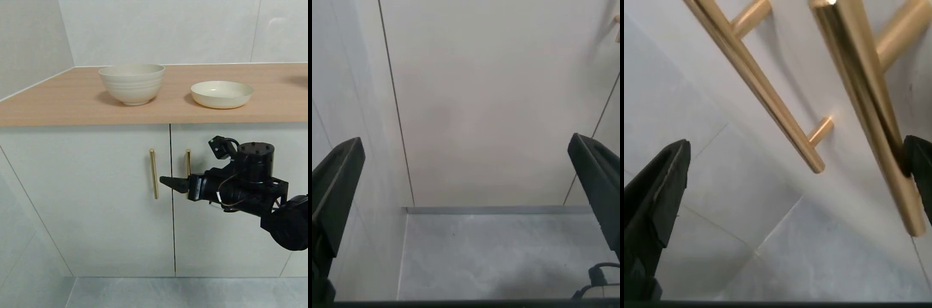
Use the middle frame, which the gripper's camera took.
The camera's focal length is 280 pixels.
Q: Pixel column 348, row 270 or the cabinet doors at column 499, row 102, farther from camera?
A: The cabinet doors at column 499, row 102 is farther.
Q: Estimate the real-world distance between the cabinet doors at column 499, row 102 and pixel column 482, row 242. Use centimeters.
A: Around 43.8 cm.
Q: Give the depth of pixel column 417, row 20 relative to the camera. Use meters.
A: Approximately 0.419 m.
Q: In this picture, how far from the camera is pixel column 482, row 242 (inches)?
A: 31.3 in.
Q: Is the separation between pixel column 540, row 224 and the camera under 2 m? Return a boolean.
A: true
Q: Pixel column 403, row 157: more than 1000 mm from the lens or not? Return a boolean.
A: false
